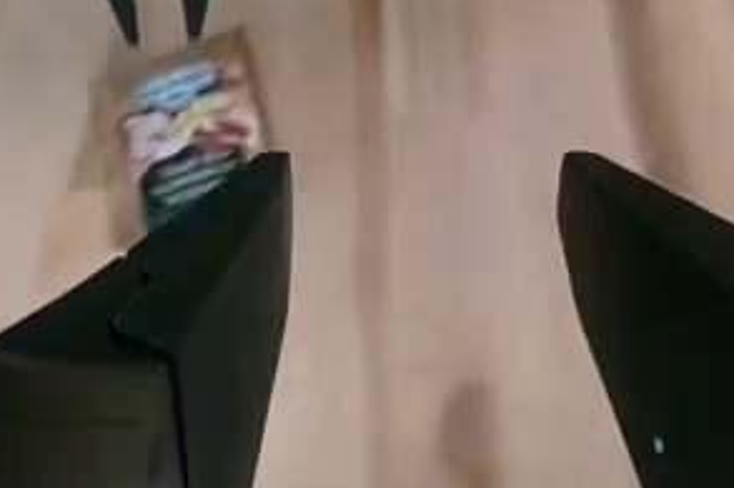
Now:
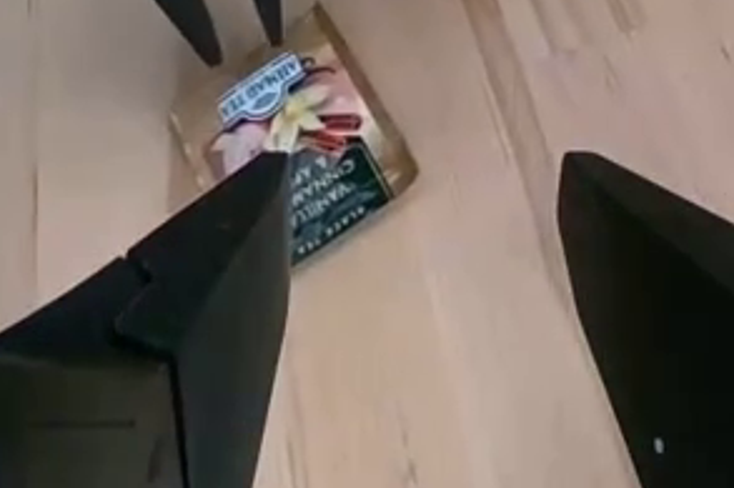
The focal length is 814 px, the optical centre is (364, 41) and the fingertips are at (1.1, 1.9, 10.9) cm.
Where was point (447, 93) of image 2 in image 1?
[322, 125]
